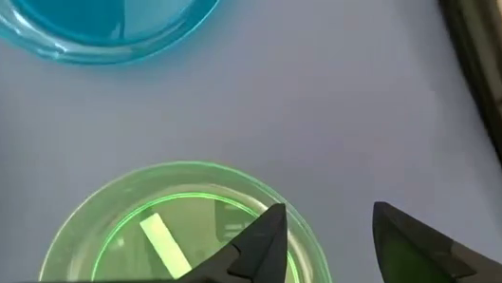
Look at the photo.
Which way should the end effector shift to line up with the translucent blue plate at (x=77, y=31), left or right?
Left.

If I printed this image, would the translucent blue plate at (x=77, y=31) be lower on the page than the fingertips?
No.

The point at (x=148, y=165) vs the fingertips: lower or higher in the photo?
In the photo, the point at (x=148, y=165) appears higher than the fingertips.

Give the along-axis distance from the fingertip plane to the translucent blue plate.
Roughly 3.8 inches ahead of the tips.

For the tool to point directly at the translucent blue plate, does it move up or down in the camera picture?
Up, in its own frame.

